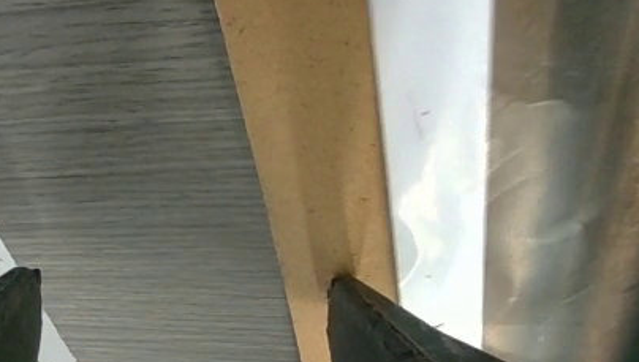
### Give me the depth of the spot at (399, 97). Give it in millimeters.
Depth: 113 millimeters.

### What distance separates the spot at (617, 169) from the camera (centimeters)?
The camera is 12.2 centimeters from the spot at (617, 169).

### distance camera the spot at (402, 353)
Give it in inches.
The camera is 3.9 inches from the spot at (402, 353).

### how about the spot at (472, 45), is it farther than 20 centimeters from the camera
no

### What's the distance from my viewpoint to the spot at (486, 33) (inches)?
About 4.1 inches.

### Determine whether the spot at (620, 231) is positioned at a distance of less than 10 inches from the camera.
yes

